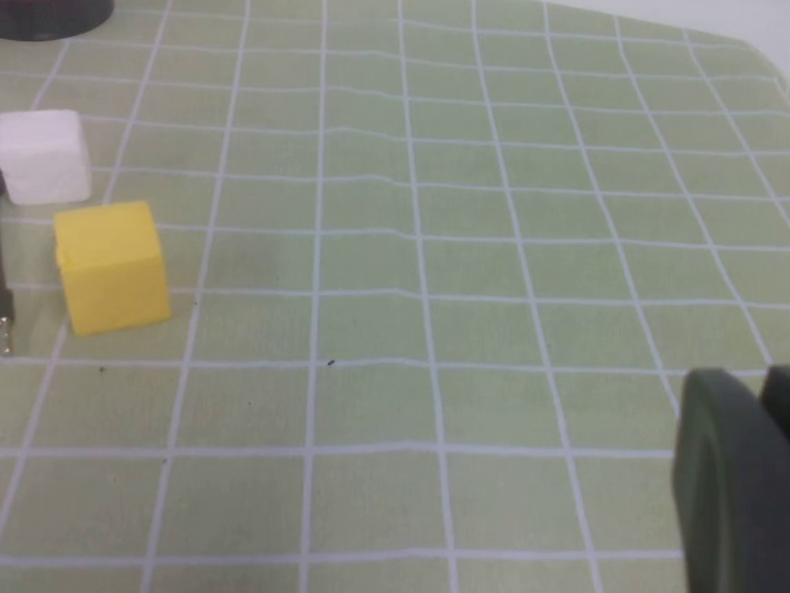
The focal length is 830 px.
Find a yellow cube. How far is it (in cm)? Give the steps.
Location: (108, 254)
Edges: (100, 207), (122, 327)
Apparent size = √((122 - 100)² + (327 - 207)²) = 122 px
Real size ≈ 4.8 cm
Distance = focal length × real size / apparent size = 830 × 4.8 / 122 = 32.7 cm
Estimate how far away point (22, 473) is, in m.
0.280
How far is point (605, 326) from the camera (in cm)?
37.1
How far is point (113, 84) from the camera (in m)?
0.458
